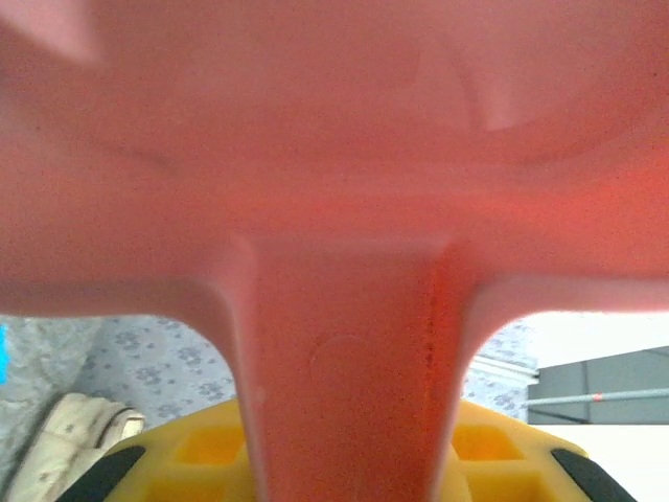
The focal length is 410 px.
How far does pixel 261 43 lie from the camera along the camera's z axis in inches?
2.60

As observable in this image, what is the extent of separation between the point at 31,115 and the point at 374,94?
5.6cm

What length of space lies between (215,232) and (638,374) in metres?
2.63

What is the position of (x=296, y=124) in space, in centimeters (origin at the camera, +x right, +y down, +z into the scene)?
(-0.7, -2.1, 6.8)

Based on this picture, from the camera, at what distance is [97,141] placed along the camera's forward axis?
68 mm

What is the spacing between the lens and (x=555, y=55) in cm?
6.6

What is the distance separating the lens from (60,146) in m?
0.07

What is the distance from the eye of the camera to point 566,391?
2.32 m

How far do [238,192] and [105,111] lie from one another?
29 mm

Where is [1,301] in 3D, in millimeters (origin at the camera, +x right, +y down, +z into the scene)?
(-38, 6, 46)

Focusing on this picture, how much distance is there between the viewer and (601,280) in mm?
47

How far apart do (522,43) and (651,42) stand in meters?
0.02

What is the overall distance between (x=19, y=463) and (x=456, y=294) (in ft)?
2.64

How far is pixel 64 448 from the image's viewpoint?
61.4 cm

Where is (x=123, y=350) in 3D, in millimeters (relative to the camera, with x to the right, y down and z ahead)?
(-440, 202, 829)

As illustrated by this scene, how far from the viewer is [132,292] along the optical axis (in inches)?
1.86

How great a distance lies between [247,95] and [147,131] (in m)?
0.02

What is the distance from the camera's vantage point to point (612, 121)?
6.6 cm
